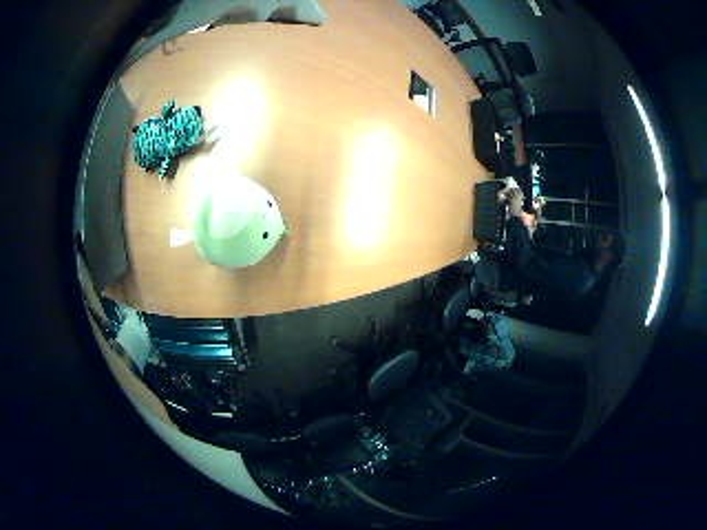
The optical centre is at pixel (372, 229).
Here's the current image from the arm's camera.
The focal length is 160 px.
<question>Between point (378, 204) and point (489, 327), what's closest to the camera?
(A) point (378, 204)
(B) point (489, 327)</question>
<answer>(A)</answer>
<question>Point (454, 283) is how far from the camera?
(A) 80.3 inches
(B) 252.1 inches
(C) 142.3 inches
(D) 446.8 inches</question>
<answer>(A)</answer>
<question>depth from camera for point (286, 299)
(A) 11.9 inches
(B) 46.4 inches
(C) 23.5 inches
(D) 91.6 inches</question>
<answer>(A)</answer>
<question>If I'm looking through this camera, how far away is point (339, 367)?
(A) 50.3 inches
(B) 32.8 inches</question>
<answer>(A)</answer>
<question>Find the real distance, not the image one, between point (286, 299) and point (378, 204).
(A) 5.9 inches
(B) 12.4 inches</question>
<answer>(B)</answer>
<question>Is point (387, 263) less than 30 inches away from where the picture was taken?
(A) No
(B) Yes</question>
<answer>(B)</answer>
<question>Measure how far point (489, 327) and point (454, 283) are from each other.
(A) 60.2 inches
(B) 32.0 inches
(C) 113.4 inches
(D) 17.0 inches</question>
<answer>(B)</answer>
